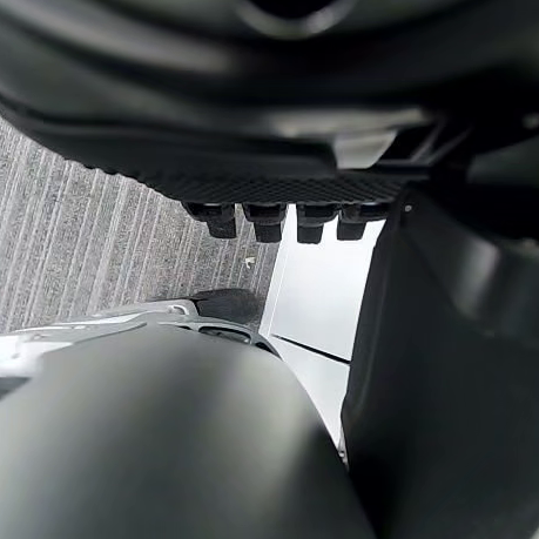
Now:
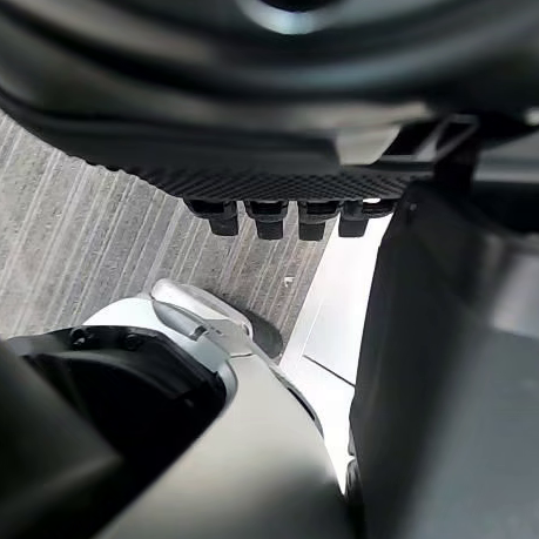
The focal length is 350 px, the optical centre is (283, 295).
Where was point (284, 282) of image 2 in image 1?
[246, 264]
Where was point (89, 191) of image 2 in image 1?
[22, 196]
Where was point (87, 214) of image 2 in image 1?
[23, 219]
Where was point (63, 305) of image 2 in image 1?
[11, 318]
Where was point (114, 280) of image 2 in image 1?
[60, 284]
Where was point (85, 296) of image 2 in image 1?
[32, 305]
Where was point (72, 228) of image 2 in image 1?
[9, 236]
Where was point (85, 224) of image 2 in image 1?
[22, 230]
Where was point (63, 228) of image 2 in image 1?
[0, 237]
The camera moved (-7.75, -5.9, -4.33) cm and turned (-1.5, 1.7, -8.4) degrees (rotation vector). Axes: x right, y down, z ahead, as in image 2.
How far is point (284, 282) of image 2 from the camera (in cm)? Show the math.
Same point in image 1: (246, 264)
Lens distortion: small
Without the rotation = (246, 264) rotated by (1.5, -1.7, 8.4) degrees = (241, 249)
Disparity in x = 241 - 284 = -43 px
Pixels from centre = 241 - 283 = -42 px
Depth = (focal length × move right - pixels from centre × move ahead) / disparity = (350 × (-7.75) - (-42) × (-4.33)) / (-43) = (-2712.5 - 181.86) / (-43) = -2894.36 / (-43) = 67.3 cm
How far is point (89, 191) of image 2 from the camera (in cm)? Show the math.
Same point in image 1: (22, 196)
Lens distortion: small
Without the rotation = (22, 196) rotated by (1.5, -1.7, 8.4) degrees = (22, 145)
Disparity in x = 22 - 89 = -67 px
Pixels from centre = 22 - 283 = -261 px
Depth = (focal length × move right - pixels from centre × move ahead) / disparity = (350 × (-7.75) - (-261) × (-4.33)) / (-67) = (-2712.5 - 1130.13) / (-67) = -3842.63 / (-67) = 57.4 cm
